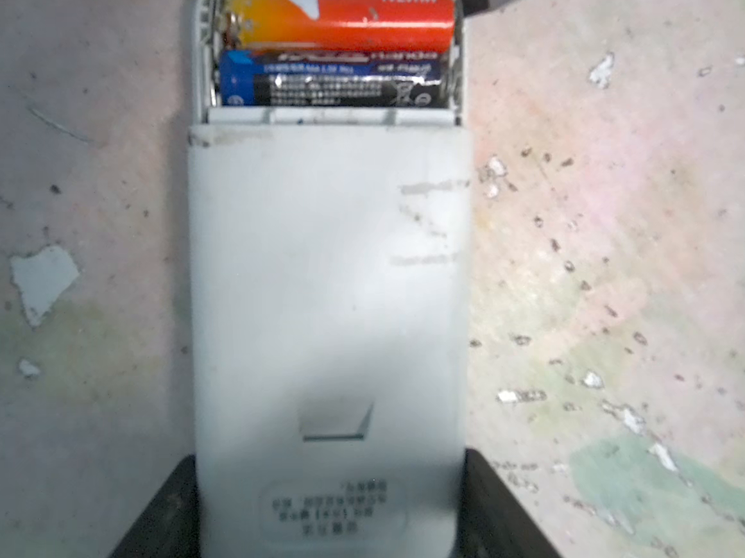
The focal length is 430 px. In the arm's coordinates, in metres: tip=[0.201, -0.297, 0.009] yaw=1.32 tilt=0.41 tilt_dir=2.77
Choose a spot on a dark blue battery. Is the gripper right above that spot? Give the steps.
Dark blue battery: at (380, 80)
Where the gripper would land: (323, 472)
Gap right in the image ≈ 0.010 m
Gap up in the image ≈ 0.077 m
Image right, in the arm's axes = (cos(yaw), sin(yaw)) = (cos(1.32), sin(1.32)) = (0.248, 0.969)
Image up, in the arm's axes = (-sin(yaw), cos(yaw)) = (-0.969, 0.248)
Move = gap right × image right + gap up × image up = 0.010 × (0.248, 0.969) + 0.077 × (-0.969, 0.248) = (-0.072, 0.029) m
Goal = tip + move = (0.201, -0.297) + (-0.072, 0.029) = (0.129, -0.268) m
Distance to move = √((-0.072)² + 0.029²) = 0.078 m
Lined up (within 0.02 m)? 0.078 ≥ 0.02, so no
